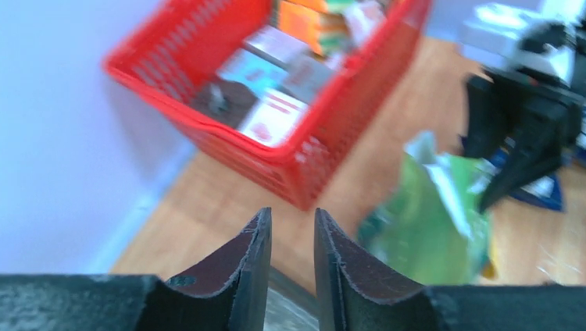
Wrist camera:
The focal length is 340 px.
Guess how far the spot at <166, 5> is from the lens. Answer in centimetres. Approx. 50.1 cm.
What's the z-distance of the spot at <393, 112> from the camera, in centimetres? Approx. 62.3 cm.
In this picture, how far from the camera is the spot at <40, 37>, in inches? Approx. 16.1 in.
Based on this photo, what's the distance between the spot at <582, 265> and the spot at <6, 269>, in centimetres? Approx. 78.0 cm.
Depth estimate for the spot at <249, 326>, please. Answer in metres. Approx. 0.084 m.
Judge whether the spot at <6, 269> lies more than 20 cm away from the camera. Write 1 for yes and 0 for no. 1
